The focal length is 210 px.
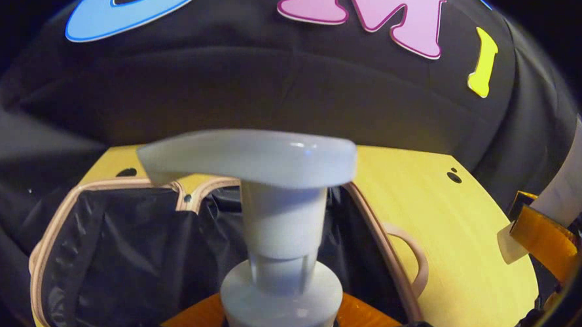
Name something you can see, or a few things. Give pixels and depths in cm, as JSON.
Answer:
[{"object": "yellow wooden table", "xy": [452, 233], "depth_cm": 33.5}, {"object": "white plastic pump bottle", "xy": [282, 266], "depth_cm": 6.1}]

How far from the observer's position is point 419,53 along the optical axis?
33.8cm

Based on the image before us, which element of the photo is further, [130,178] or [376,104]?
[376,104]

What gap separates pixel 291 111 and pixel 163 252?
0.379 meters

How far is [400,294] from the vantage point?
0.482 ft

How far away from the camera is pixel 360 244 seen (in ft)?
0.765

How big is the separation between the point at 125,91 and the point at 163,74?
10.4cm

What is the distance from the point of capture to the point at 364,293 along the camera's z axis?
18.9cm

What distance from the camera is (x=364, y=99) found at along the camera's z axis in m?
0.436

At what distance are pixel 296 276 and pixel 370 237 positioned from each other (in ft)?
0.625

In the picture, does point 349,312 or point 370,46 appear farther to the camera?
point 370,46

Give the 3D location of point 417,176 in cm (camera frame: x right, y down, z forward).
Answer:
(33.4, 2.7, 49.1)

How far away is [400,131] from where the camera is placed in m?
0.516

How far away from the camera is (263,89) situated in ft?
1.298

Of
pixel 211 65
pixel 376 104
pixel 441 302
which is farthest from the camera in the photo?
pixel 376 104

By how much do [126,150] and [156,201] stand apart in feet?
1.164

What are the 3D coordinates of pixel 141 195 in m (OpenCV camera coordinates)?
(-0.225, 0.046, 0.257)

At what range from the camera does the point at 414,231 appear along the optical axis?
1.104 ft
